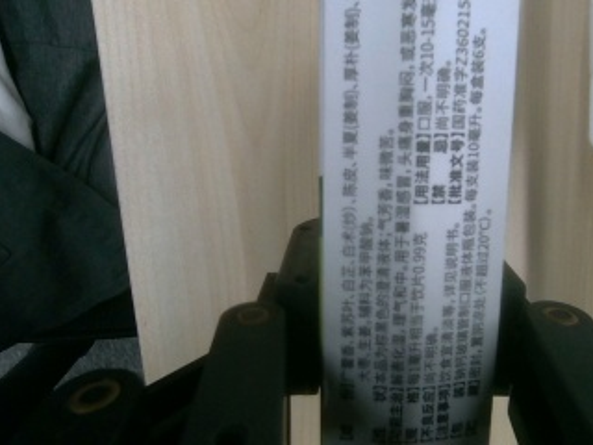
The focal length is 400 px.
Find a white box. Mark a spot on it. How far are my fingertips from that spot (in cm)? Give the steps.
Where the fingertips would meet: pixel (375, 245), depth ≈ 11.2 cm
White box: pixel (416, 186), depth ≈ 6.7 cm
Ahead = object depth - fingertip depth = 6.7 - 11.2 = -4.5 cm
Right of the fingertips ≈ 0.3 cm
Down from the fingertips ≈ -1.2 cm
Straight-line distance = sqrt(ahead^2 + right^2 + down^2) = sqrt((-4.5)^2 + 0.3^2 + (-1.2)^2) = 4.7 cm
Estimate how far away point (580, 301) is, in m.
0.20
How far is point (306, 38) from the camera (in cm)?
17.0
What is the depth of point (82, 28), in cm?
25.9
